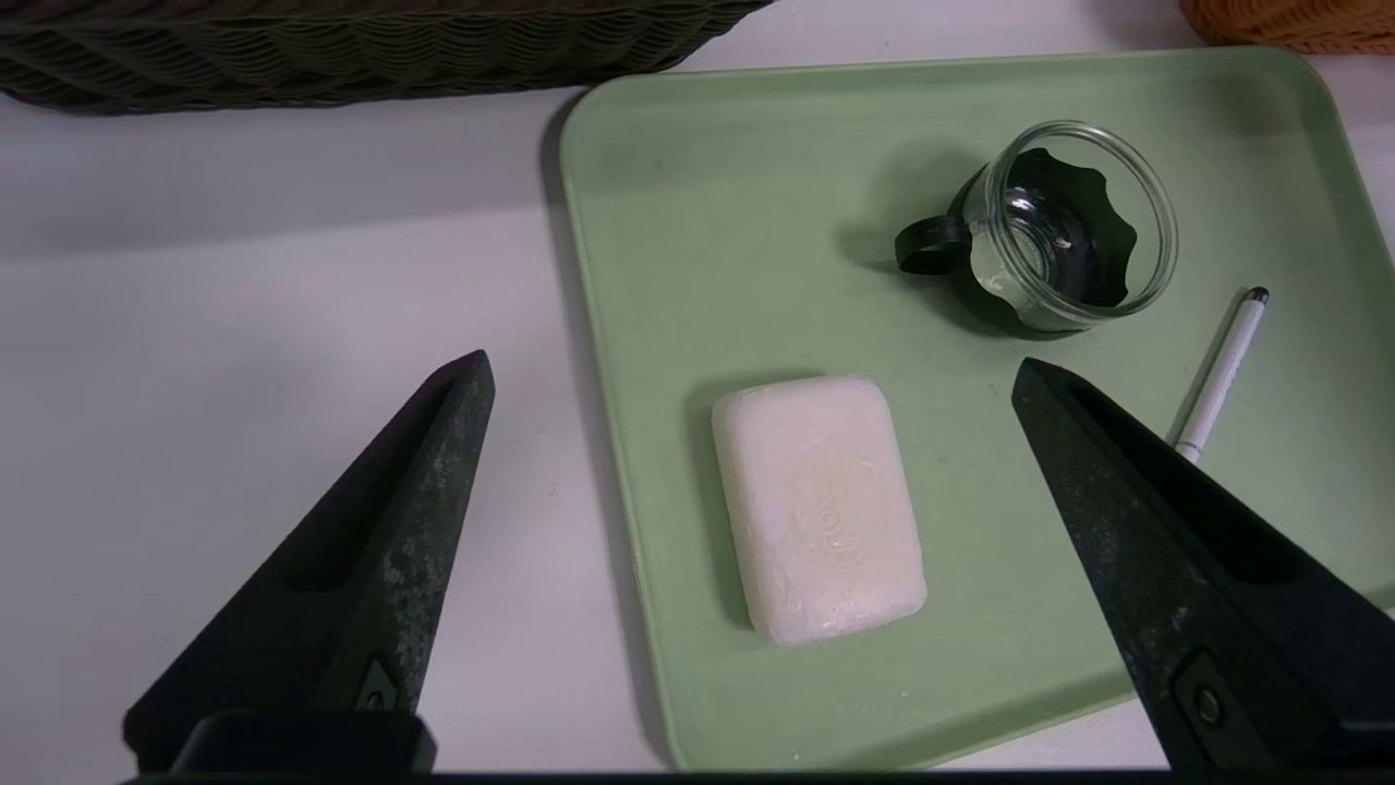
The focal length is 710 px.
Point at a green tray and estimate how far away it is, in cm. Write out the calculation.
Pixel: (753, 176)
Edges: (970, 61), (1005, 737)
Apparent size = √((1005 - 970)² + (737 - 61)²) = 677 px
Actual size ≈ 28.2 cm
Distance from the camera = focal length × actual size / apparent size = 710 × 28.2 / 677 = 29.6 cm
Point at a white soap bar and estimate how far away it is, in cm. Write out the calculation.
Pixel: (807, 437)
Edges: (794, 382), (845, 634)
Apparent size = √((845 - 794)² + (634 - 382)²) = 257 px
Actual size ≈ 8.4 cm
Distance from the camera = focal length × actual size / apparent size = 710 × 8.4 / 257 = 23.2 cm
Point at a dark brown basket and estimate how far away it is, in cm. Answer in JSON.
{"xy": [99, 56], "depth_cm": 19.2}
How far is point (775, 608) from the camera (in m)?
0.226
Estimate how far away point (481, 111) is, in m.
0.269
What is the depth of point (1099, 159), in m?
0.264
